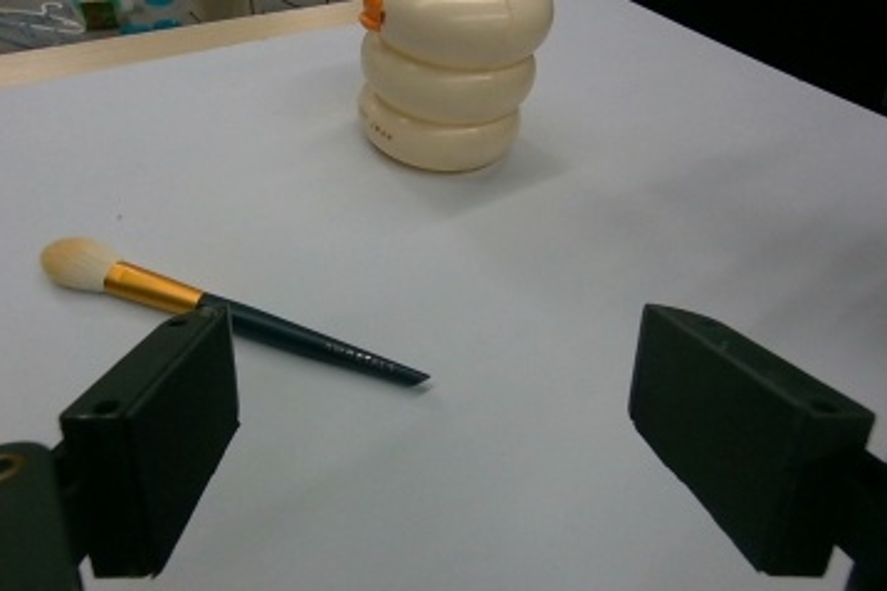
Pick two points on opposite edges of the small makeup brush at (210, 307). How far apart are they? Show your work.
Physical size ≈ 18.2 cm
Opposite edges: (42, 251), (427, 379)
Apparent size = sqrt((427 - 42)^2 + (379 - 251)^2) = 406 px
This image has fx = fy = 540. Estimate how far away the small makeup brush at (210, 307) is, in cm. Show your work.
Distance = focal length * physical size / apparent size = 540 * 18.2 / 406 = 24.2 cm
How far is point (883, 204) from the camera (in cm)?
35.8
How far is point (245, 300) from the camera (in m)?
0.25
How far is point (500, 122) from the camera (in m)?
0.32
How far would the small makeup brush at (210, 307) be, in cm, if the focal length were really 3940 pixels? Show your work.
Distance = focal length * physical size / apparent size = 3940 * 18.2 / 406 = 176.6 cm
